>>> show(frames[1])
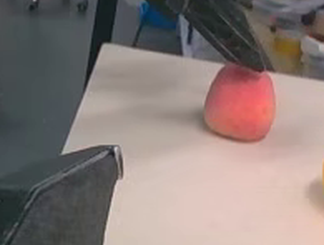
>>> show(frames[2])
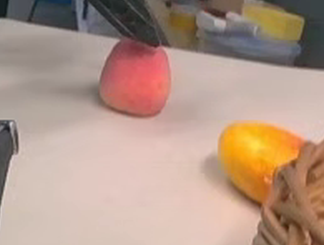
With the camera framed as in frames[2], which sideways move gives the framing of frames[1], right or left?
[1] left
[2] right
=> 1
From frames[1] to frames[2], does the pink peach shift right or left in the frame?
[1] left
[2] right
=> 1
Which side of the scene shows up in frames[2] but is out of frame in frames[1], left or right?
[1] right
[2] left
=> 1
